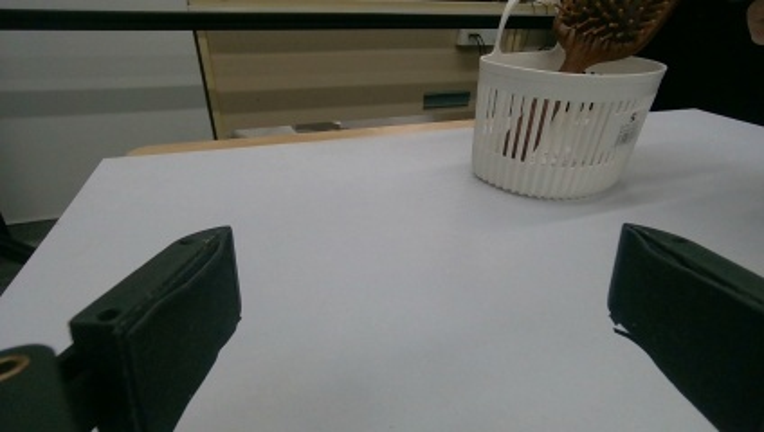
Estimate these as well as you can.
Between the brown wooden hairbrush and the image centre, which has the smaller pixel x-coordinate, the centre or the object? the centre
In a selfie-style mirrored version of this photo, is the brown wooden hairbrush on the right side? no
